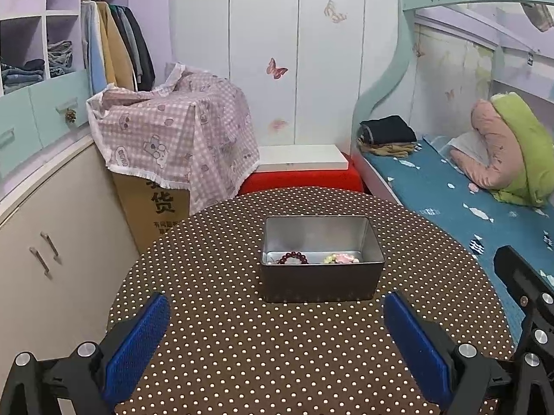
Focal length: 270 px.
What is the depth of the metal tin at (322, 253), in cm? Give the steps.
True size ≈ 11.8 cm
Opposite edges: (322, 215), (322, 302)
Size in pixels = 302 - 215 = 87 px
Depth = focal length * true size / size in pixels = 270 * 11.8 / 87 = 36.6 cm
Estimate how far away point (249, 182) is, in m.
1.423
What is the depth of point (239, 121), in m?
1.329
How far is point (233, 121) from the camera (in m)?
1.221
